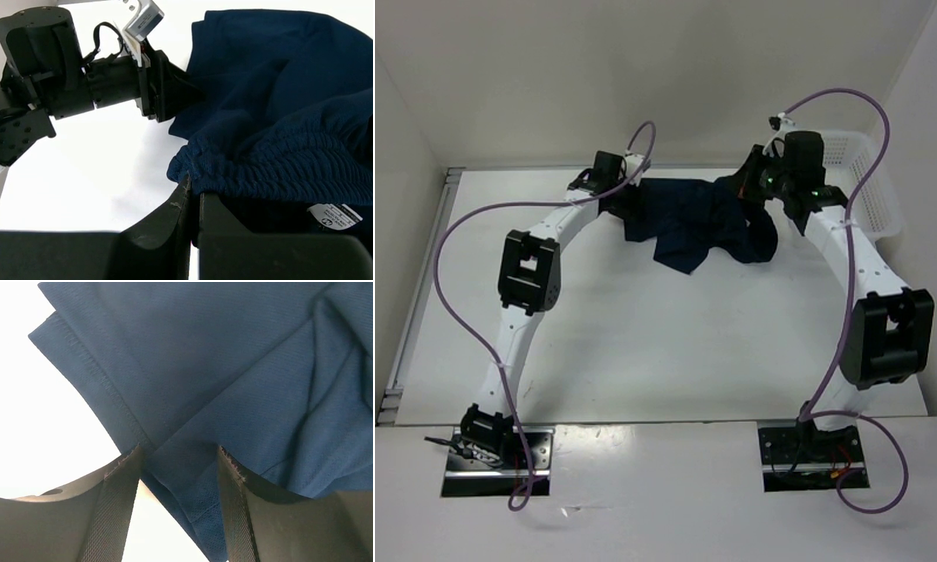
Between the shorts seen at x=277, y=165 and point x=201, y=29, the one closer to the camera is the shorts seen at x=277, y=165.
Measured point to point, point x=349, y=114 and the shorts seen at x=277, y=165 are 0.09 metres apart.
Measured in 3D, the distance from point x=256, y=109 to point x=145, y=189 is 0.23 metres.
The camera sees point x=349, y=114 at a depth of 0.20 metres.
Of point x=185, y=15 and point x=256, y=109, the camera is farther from point x=185, y=15.
